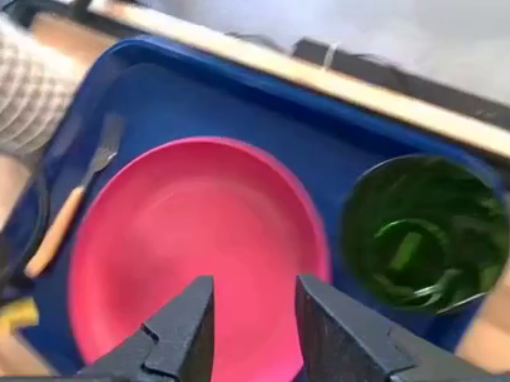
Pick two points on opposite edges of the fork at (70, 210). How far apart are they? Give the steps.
Actual size ~ 20.6 cm
Opposite edges: (35, 277), (120, 116)
Size in the image = sqrt((120 - 35)**2 + (277 - 116)**2) = 182 px
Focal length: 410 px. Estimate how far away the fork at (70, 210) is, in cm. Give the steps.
Distance from the camera = focal length * actual size / size in the image = 410 * 20.6 / 182 = 46.4 cm
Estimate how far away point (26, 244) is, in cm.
48.4
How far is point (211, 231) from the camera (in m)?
0.386
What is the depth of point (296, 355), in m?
0.320
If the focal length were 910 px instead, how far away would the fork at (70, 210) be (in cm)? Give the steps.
Distance from the camera = focal length * actual size / size in the image = 910 * 20.6 / 182 = 103.0 cm
